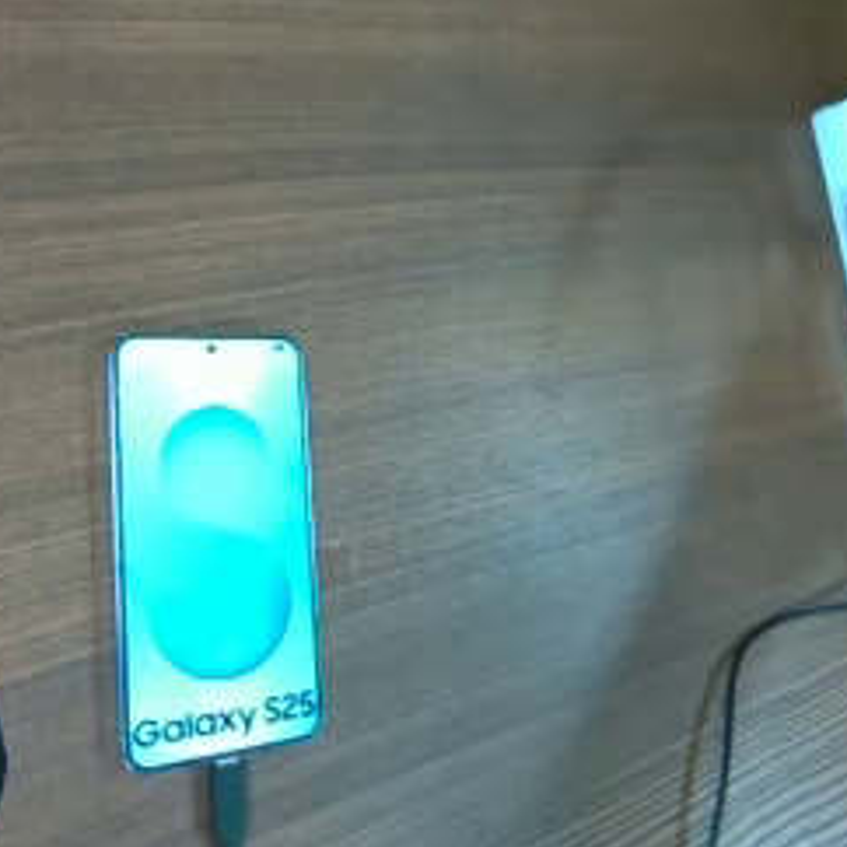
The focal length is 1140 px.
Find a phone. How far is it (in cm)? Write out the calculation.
Pixel: (218, 610)
Edges: (207, 338), (222, 754)
Apparent size = sqrt((222 - 207)^2 + (754 - 338)^2) = 416 px
Physical size ≈ 14.3 cm
Depth = focal length * physical size / apparent size = 1140 * 14.3 / 416 = 39.2 cm
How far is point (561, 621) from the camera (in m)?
0.484
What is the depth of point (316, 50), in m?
0.463
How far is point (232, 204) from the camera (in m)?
0.429
